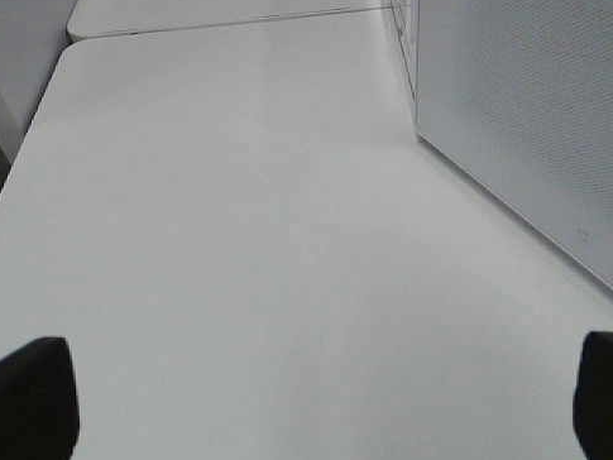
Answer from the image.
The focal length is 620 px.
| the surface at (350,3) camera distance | 27.9 inches |
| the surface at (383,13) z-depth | 27.0 inches |
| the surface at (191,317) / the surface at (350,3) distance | 17.2 inches |
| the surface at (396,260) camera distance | 18.0 inches |
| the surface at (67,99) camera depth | 25.0 inches |
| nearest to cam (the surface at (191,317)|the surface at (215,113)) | the surface at (191,317) |
